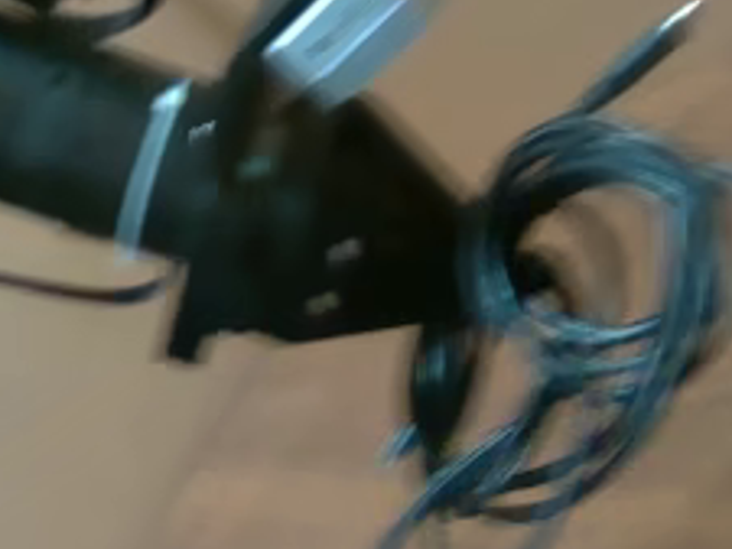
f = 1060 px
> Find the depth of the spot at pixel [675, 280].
25.8 centimetres
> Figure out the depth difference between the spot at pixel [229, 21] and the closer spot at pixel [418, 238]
79.3 centimetres
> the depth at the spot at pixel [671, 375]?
25.8 centimetres
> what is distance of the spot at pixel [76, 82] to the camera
29.1 centimetres
